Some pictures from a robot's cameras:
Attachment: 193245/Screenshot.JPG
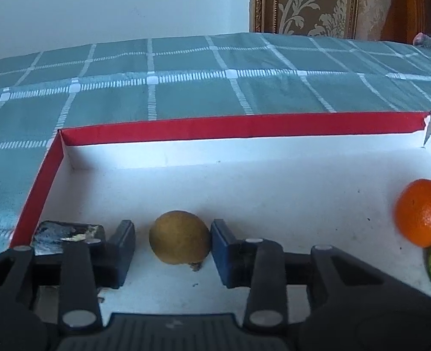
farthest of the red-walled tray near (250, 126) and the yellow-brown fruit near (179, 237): The red-walled tray
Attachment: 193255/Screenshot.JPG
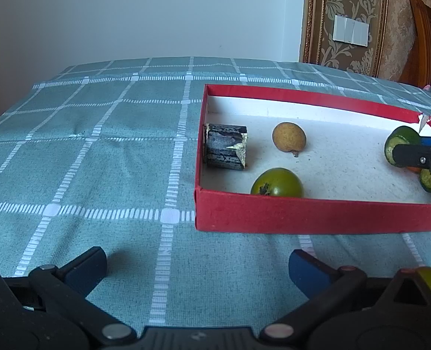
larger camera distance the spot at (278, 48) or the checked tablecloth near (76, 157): The spot at (278, 48)
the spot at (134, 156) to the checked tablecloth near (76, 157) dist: 5.6 cm
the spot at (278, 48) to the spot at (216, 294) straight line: 87.4 cm
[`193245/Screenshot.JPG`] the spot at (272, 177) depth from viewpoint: 21.7 cm
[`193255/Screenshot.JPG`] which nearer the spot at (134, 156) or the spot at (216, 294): The spot at (216, 294)
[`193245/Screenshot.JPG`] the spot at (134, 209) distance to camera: 18.9 cm
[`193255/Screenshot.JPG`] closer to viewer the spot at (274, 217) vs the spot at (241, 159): The spot at (274, 217)
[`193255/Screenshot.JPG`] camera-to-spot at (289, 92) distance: 30.5 cm
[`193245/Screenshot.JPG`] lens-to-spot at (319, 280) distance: 8.3 cm
